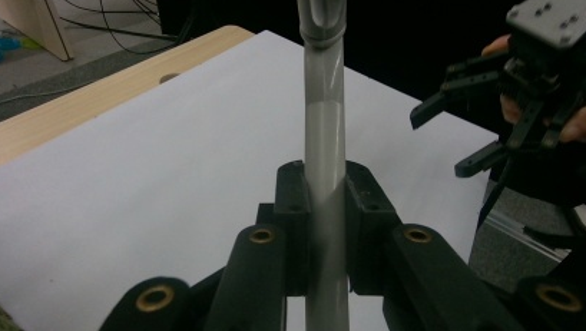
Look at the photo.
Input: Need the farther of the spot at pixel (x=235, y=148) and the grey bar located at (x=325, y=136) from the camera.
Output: My answer is the spot at pixel (x=235, y=148).
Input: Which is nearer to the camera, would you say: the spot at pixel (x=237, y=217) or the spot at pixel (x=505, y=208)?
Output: The spot at pixel (x=237, y=217) is closer.
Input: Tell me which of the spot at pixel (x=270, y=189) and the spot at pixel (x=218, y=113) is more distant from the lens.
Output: My answer is the spot at pixel (x=218, y=113).
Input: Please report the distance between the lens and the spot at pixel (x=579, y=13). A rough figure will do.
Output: I'd estimate 223 mm.
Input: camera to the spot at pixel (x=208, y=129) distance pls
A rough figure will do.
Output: Approximately 436 mm.
